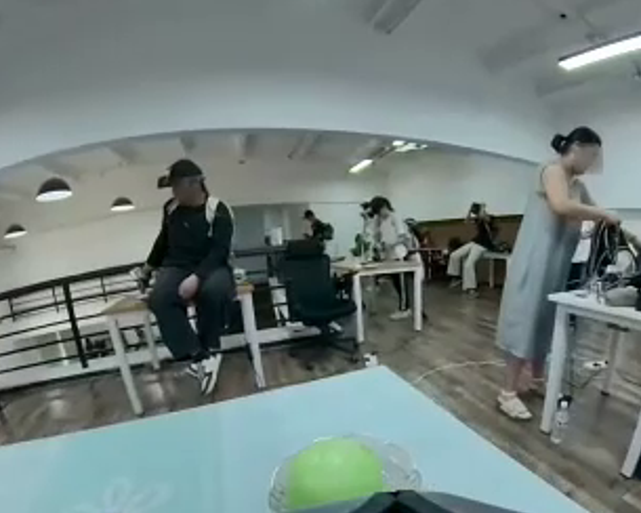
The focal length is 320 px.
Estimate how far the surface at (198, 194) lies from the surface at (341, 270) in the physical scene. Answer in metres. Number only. 1.51
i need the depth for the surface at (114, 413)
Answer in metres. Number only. 2.01
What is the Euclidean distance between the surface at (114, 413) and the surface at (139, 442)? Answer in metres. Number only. 2.18
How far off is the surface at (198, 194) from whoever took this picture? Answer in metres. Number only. 2.06
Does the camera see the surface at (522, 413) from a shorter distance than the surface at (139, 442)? no
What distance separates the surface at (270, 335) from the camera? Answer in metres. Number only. 3.19
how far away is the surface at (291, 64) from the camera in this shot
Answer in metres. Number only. 3.13
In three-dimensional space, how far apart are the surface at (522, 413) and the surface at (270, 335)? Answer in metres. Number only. 2.45
